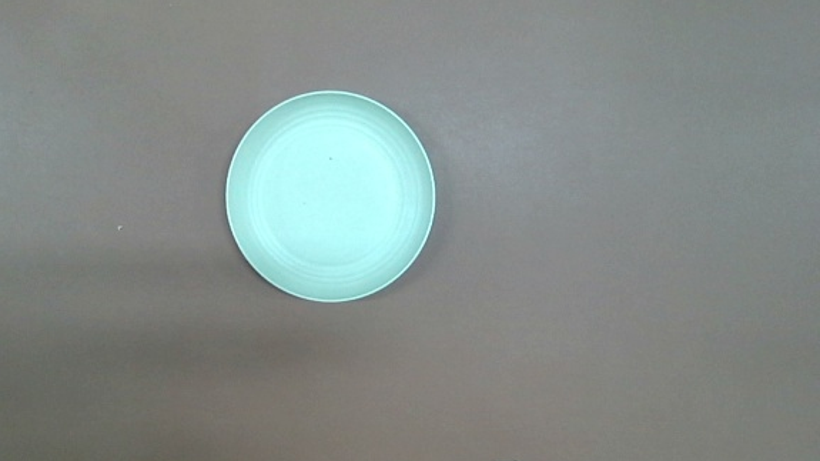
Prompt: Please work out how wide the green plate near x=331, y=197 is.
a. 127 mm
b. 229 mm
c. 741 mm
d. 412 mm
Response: b.

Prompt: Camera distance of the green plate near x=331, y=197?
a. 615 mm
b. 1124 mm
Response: a.

